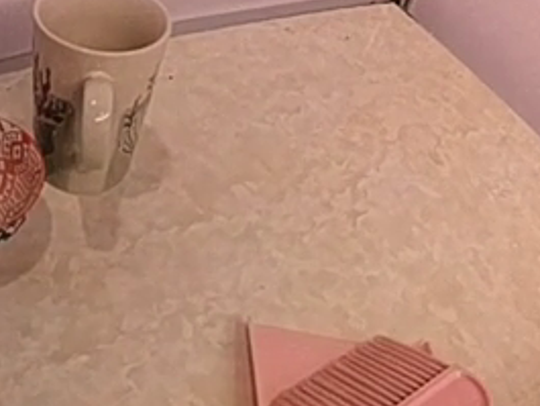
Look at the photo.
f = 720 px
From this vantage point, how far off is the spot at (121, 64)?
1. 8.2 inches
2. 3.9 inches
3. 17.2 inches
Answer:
3
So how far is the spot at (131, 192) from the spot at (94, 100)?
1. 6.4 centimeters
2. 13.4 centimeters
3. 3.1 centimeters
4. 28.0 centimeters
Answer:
2
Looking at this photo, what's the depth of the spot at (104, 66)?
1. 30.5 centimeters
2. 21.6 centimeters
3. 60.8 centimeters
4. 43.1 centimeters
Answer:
4
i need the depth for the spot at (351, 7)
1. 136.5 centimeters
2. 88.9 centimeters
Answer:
2
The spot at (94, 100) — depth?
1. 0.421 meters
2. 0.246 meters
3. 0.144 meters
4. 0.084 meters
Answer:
1
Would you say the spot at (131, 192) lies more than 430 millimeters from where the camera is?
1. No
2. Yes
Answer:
2
